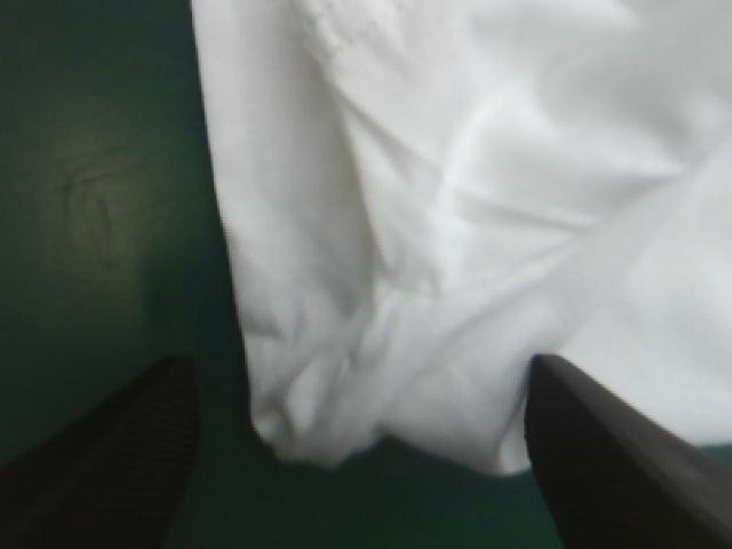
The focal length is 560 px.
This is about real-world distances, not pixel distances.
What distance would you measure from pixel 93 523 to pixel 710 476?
0.267 feet

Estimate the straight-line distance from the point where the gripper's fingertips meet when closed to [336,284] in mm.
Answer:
25

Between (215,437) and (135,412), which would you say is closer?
(135,412)

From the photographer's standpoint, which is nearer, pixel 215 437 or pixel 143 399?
pixel 143 399

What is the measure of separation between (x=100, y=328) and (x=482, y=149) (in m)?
0.096

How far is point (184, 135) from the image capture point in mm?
120

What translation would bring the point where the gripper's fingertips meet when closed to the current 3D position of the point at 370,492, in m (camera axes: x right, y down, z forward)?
(0.001, 0.031, 0.024)

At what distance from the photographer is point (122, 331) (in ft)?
0.435

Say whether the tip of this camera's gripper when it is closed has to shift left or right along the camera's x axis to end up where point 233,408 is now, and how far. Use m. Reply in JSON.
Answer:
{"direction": "left", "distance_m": 0.033}

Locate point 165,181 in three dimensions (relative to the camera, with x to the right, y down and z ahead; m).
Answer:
(-0.042, -0.014, 0.123)

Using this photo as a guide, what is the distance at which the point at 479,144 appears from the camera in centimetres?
12.0

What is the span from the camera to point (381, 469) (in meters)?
0.142

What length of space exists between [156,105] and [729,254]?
128 millimetres

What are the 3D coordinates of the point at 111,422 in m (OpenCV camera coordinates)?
(-0.039, 0.027, 0.088)

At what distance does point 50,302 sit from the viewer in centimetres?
13.0

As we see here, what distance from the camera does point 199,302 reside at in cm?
13.1

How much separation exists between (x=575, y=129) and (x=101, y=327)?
0.115m

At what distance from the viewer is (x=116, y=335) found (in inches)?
5.23

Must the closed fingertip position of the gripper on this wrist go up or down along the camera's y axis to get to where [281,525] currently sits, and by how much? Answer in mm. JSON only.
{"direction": "down", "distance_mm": 40}

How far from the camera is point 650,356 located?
12.8cm

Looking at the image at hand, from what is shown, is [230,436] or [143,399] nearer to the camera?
[143,399]

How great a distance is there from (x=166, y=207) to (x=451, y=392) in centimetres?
7.4

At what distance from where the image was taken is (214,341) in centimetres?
13.4

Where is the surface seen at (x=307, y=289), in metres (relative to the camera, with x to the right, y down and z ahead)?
(-0.012, 0.010, 0.126)

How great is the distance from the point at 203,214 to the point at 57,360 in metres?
0.051
